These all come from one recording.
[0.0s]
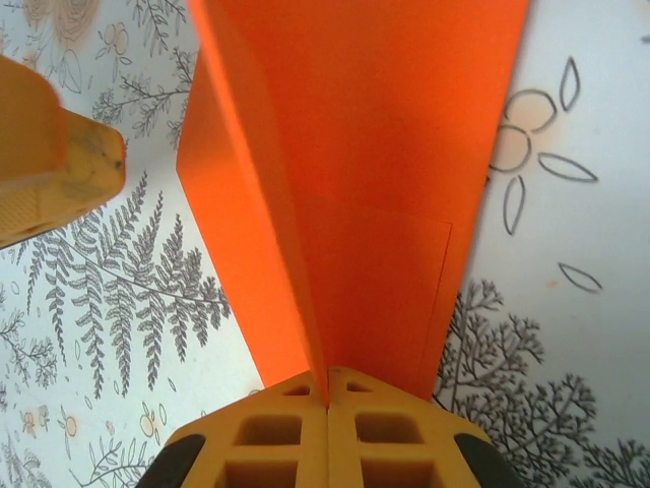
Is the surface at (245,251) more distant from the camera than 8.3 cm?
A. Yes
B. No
A
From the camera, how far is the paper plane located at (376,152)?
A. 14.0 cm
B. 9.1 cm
B
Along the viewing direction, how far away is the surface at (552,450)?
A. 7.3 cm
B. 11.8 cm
A
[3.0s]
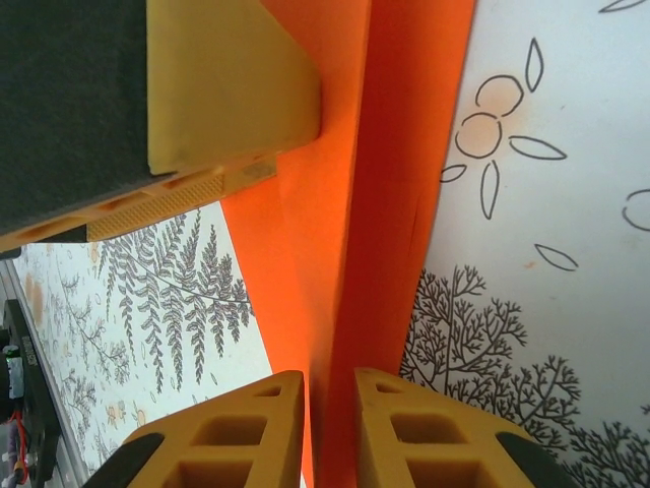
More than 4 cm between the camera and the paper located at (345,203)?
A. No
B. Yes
B
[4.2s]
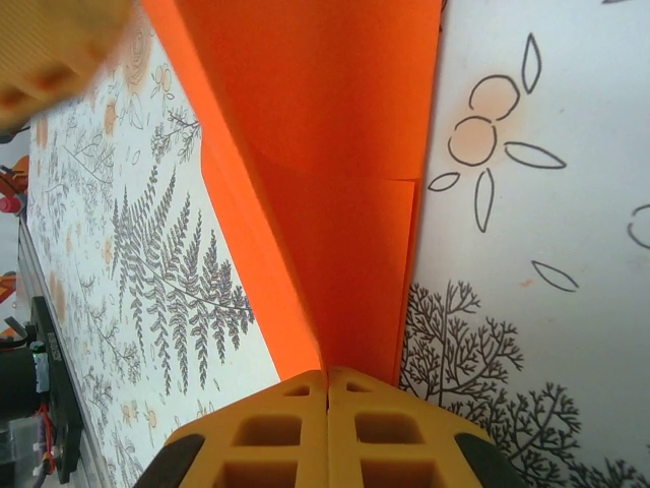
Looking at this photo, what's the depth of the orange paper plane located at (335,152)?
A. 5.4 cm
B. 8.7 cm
B
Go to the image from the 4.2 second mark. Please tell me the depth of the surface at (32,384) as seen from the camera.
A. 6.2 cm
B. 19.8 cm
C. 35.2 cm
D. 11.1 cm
C
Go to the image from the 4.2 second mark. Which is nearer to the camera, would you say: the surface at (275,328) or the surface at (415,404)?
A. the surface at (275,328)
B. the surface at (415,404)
B
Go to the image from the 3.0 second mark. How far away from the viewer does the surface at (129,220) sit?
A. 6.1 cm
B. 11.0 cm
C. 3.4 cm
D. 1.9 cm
B
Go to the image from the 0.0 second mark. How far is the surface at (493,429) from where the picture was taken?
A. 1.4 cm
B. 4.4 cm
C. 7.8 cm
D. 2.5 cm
C
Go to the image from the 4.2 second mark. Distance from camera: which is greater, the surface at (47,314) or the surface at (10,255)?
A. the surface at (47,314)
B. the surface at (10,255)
B
